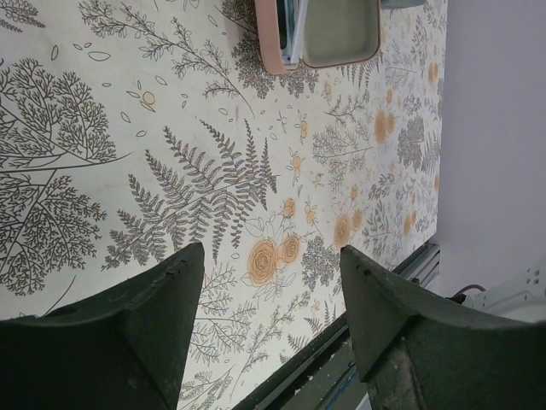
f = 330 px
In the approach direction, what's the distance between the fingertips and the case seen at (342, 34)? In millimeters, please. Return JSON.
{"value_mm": 185}
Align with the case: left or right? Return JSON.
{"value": "right"}
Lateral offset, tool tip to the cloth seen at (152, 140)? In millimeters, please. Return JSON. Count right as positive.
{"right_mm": -71}
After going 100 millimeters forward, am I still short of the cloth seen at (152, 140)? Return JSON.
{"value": false}
